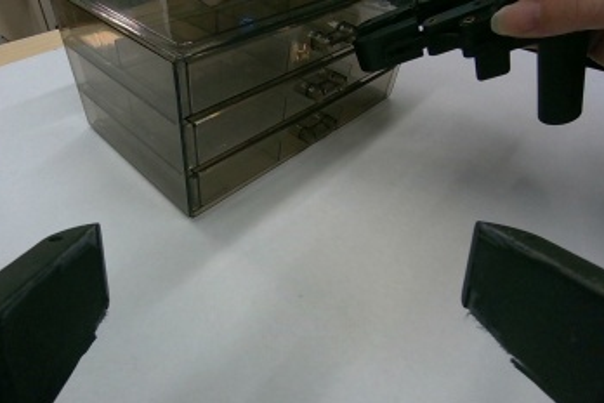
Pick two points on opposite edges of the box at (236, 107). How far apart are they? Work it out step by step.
True size ≈ 22.8 cm
Opposite edges: (85, 107), (367, 107)
Apparent size = 367 − 85 = 282 px
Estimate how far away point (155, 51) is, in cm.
17.2
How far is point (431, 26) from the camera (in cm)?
21.2
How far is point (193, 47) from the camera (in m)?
0.174
